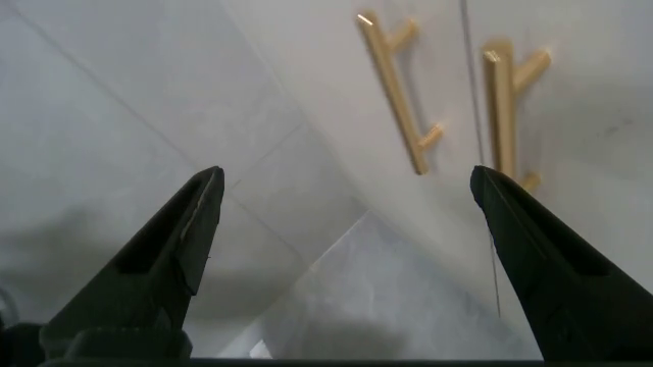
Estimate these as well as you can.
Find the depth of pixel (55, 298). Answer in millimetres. That's 630 millimetres.
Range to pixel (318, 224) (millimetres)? Somewhere near 869 millimetres.
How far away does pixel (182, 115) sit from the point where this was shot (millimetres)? The camera is 575 millimetres from pixel (182, 115).
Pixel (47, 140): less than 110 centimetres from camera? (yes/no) Yes
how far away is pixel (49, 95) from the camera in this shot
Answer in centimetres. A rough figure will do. Close to 47 centimetres.
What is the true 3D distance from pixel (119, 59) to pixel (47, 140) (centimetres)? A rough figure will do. Around 17 centimetres.
